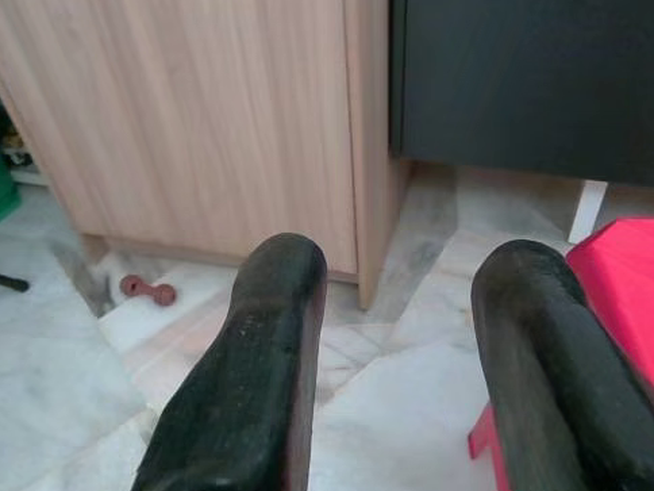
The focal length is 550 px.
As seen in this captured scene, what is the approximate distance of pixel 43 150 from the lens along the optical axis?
958mm

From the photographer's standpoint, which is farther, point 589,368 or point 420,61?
point 420,61

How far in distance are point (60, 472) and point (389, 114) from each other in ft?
2.441

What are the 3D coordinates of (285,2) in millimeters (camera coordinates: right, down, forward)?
(-48, -288, 656)

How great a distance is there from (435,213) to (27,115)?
0.786 metres

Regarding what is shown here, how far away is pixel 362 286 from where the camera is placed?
95.1 cm

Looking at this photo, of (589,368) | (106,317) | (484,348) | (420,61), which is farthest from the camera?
(106,317)

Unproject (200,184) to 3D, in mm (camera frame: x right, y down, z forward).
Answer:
(-203, -98, 905)

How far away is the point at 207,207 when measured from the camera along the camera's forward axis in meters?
0.937

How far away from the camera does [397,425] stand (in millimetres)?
826

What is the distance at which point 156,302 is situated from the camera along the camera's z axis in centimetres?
104.9

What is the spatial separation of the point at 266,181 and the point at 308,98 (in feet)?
0.565

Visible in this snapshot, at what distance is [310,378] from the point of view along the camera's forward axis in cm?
8.6

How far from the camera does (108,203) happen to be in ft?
3.290

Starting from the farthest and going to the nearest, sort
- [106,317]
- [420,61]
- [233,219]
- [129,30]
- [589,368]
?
1. [106,317]
2. [233,219]
3. [420,61]
4. [129,30]
5. [589,368]

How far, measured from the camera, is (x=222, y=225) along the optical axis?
0.955m

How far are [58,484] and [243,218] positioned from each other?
0.476m

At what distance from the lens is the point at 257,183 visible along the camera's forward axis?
2.851 feet

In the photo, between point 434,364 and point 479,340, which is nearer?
point 479,340

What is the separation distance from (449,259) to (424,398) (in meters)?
0.326

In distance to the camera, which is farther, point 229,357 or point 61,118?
point 61,118

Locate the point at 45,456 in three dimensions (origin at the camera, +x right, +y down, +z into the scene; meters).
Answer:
(-0.419, 0.315, 0.839)

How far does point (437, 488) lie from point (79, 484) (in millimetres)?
510
